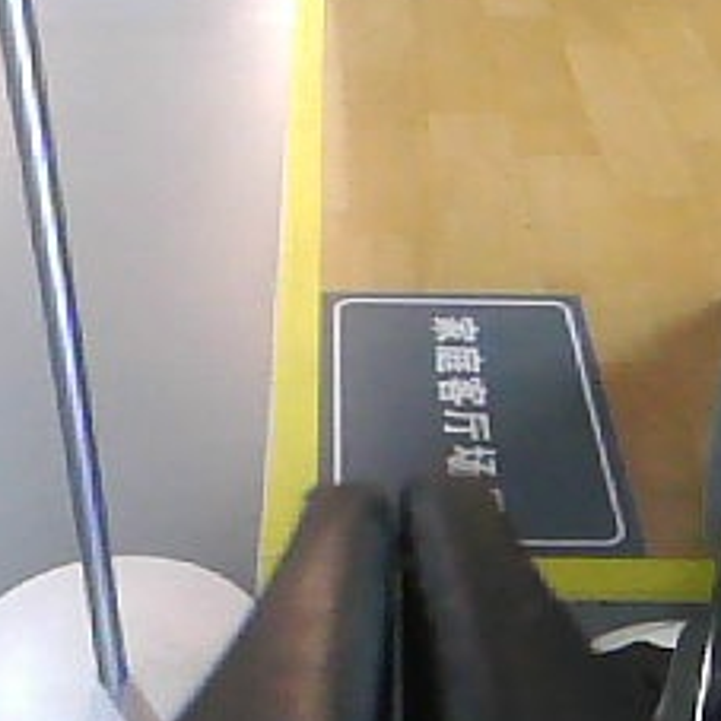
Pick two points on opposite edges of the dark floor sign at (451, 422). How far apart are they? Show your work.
Real size ≈ 29.8 cm
Edges: (324, 421), (610, 425)
Size in pixels = √((610 - 324)² + (425 - 421)²) = 286 px
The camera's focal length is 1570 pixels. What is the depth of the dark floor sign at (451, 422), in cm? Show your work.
Depth = focal length × real size / size in pixels = 1570 × 29.8 / 286 = 163.6 cm
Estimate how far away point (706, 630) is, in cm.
129.0
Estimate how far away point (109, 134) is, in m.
2.21
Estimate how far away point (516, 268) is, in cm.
192.0
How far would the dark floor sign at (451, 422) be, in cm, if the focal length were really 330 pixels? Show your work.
Depth = focal length × real size / size in pixels = 330 × 29.8 / 286 = 34.4 cm
